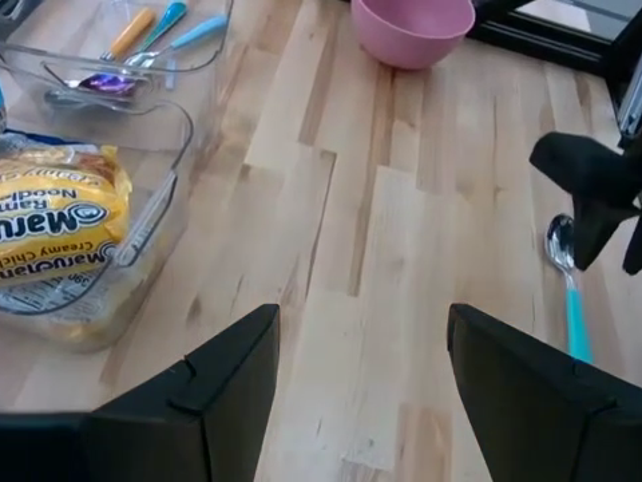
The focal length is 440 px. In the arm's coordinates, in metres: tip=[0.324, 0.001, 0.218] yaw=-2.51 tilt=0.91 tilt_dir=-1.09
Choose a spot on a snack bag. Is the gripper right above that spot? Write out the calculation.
Snack bag: pixel (20, 221)
Where the gripper would land: (281, 439)
Offset right in the image ≈ -0.162 m
Offset up in the image ≈ 0.095 m
Image right, in the arm's axes = (cos(yaw), sin(yaw)) = (cos(-2.51), sin(-2.51)) = (-0.807, -0.590)
Image up, in the arm's axes = (-sin(yaw), cos(yaw)) = (0.590, -0.807)
Move = offset right × image right + offset up × image up = -0.162 × (-0.807, -0.590) + 0.095 × (0.590, -0.807) = (0.187, 0.019) m
New position = tip + move = (0.324, 0.001) + (0.187, 0.019) = (0.511, 0.020) m
Length of the move = √(0.187² + 0.019²) = 0.188 m
Lined up (within 0.02 m)? 0.188 ≥ 0.02, so no
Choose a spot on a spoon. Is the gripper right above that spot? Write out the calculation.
Spoon: pixel (561, 229)
Where the gripper would land: (281, 439)
Offset right in the image ≈ 0.270 m
Offset up in the image ≈ 0.199 m
Image right, in the arm's axes = (cos(yaw), sin(yaw)) = (cos(-2.51), sin(-2.51)) = (-0.807, -0.590)
Image up, in the arm's axes = (-sin(yaw), cos(yaw)) = (0.590, -0.807)
Move = offset right × image right + offset up × image up = 0.270 × (-0.807, -0.590) + 0.199 × (0.590, -0.807) = (-0.100, -0.320) m
New position = tip + move = (0.324, 0.001) + (-0.100, -0.320) = (0.224, -0.319) m
Length of the move = √((-0.100)² + (-0.320)²) = 0.335 m
Lined up (within 0.02 m)? 0.335 ≥ 0.02, so no
